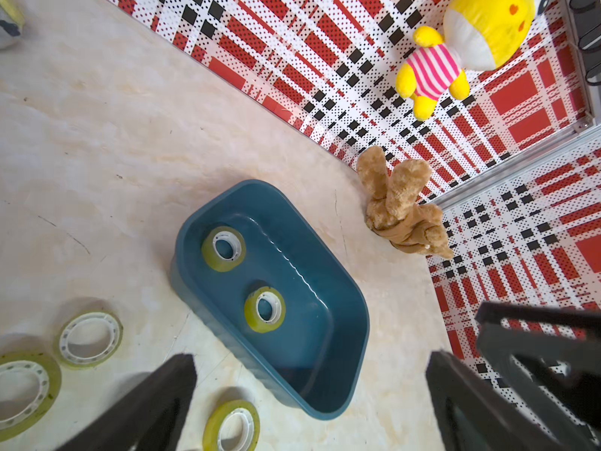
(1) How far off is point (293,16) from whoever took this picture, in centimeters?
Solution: 42.2
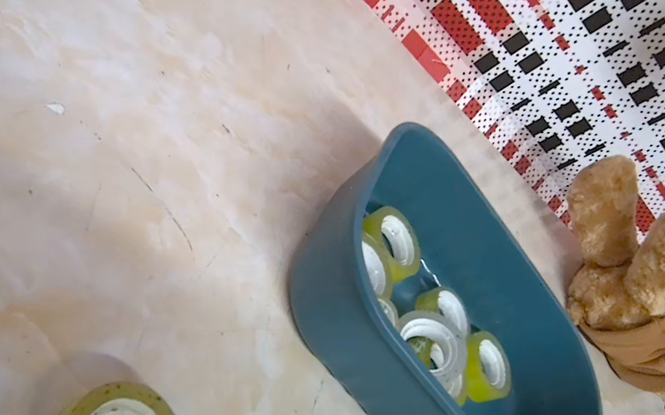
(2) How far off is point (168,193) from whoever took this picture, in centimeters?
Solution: 25.1
